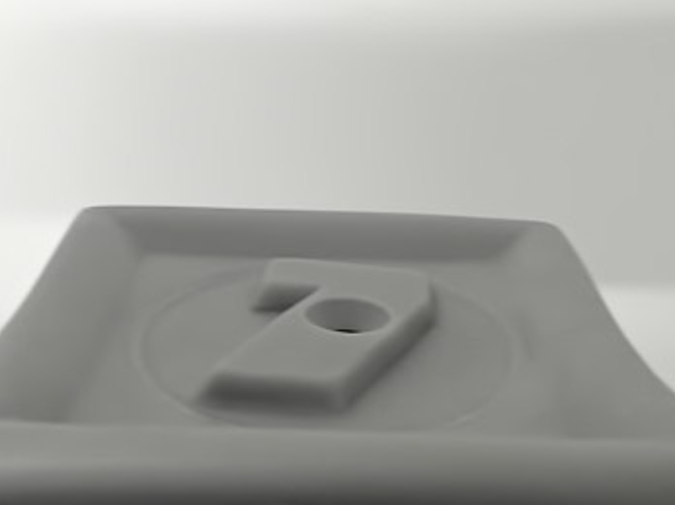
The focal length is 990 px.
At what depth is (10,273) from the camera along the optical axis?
226 mm

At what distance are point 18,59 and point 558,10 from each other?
116mm

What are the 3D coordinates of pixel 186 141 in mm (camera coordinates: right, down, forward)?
(-33, -25, 217)

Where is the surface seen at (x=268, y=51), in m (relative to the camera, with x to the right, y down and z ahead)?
(-0.015, -0.043, 0.211)

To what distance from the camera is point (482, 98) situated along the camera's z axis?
8.43 inches

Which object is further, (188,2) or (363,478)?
(188,2)

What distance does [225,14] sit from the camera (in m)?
0.209

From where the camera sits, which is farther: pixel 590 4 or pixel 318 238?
pixel 590 4

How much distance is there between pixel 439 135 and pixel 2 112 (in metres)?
0.095

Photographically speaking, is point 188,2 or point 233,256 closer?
point 233,256

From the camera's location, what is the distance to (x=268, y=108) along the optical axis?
0.705 ft

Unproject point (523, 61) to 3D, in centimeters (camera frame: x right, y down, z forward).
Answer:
(4.0, -4.1, 21.2)

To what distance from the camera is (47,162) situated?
21.9 centimetres

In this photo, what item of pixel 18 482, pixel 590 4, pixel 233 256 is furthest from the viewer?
pixel 590 4

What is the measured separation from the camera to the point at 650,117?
215mm

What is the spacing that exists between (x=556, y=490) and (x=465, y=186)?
0.154m

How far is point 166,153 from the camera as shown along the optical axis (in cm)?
21.8

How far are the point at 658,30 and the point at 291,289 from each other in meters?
0.146

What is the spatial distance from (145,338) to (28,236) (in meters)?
0.148

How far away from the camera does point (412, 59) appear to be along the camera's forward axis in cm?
21.2

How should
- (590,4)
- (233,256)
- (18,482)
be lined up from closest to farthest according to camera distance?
(18,482) → (233,256) → (590,4)

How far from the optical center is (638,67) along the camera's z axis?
0.212 meters

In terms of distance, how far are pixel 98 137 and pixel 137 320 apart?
0.446 feet
